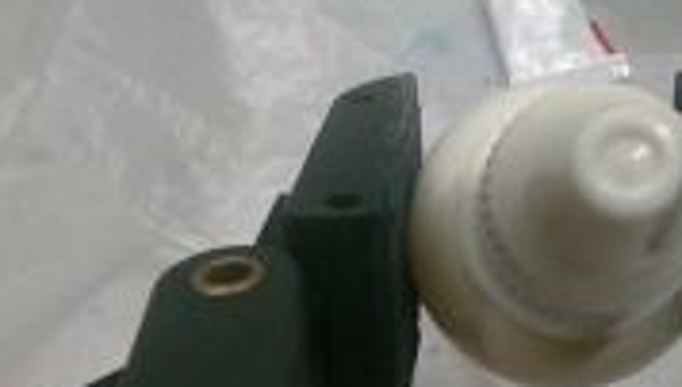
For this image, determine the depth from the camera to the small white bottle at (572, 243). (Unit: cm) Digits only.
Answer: 8
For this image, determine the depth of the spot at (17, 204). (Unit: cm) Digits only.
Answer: 23
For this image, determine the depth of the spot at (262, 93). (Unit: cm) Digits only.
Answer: 24
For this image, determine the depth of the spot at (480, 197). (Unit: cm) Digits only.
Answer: 9
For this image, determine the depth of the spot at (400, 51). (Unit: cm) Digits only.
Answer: 24
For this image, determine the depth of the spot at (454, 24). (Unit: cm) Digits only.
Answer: 25
